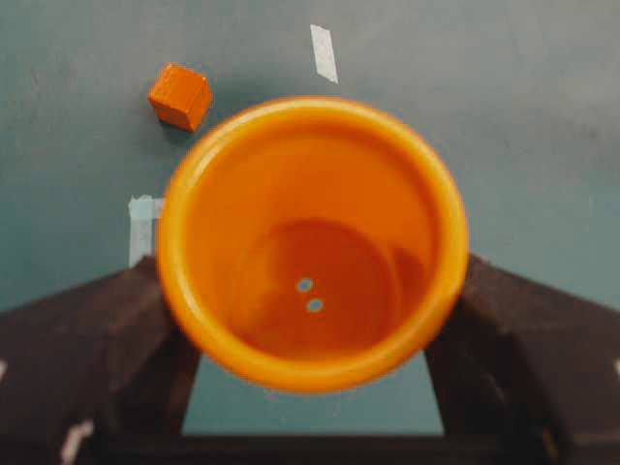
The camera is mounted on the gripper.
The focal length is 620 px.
the camera and the spot at pixel (423, 30) more than 30 centimetres apart?
A) No
B) Yes
=> B
the camera and the spot at pixel (196, 325) more than 6 centimetres apart?
A) No
B) Yes
=> B
the camera and the spot at pixel (68, 35) more than 20 centimetres apart?
A) No
B) Yes
=> B
the camera and the spot at pixel (151, 183) more than 60 centimetres apart?
A) No
B) Yes
=> A
the camera and the spot at pixel (15, 100) more than 50 centimetres apart?
A) Yes
B) No
=> B
the camera and the spot at pixel (581, 226) more than 40 centimetres apart?
A) Yes
B) No
=> B
the spot at pixel (372, 27) further than 17 centimetres from cam
A) No
B) Yes
=> B
